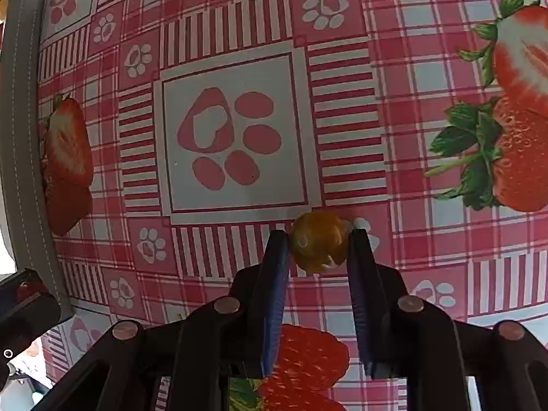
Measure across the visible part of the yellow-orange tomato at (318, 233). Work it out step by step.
Real size ~ 2.3 cm
Edge pixels: (318, 210), (318, 272)
Apparent size = 272 - 210 = 62 px
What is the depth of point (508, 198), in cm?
11.6
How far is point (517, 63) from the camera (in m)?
0.115
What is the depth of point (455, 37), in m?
0.122
